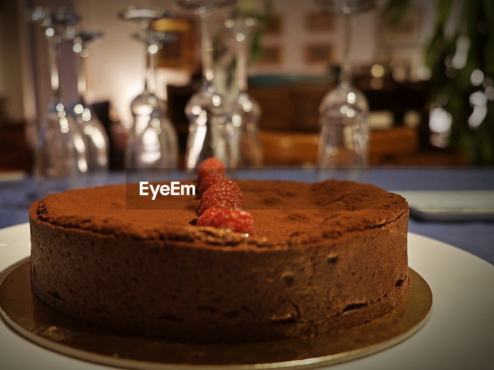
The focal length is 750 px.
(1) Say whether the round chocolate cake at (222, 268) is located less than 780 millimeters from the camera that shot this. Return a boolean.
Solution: True
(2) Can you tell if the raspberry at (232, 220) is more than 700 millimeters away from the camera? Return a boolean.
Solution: False
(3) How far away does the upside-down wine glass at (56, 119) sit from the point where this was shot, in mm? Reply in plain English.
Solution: The upside-down wine glass at (56, 119) lies at roughly 774 millimeters from the camera.
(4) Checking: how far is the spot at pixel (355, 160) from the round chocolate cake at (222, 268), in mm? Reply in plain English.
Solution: From the spot at pixel (355, 160) to the round chocolate cake at (222, 268) it is 418 millimeters.
